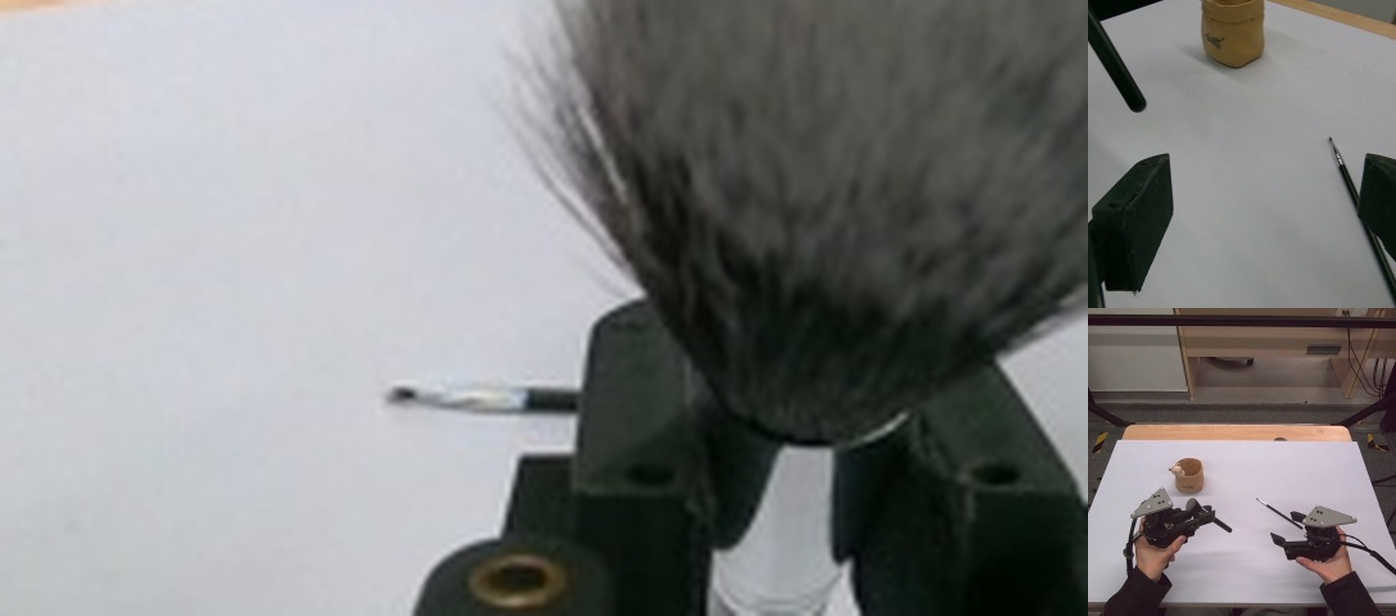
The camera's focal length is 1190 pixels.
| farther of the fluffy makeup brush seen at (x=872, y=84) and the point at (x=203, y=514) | The point at (x=203, y=514) |
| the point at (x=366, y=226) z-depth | 15.2 inches |
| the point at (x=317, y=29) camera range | 19.0 inches |
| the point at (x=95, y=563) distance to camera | 10.4 inches |
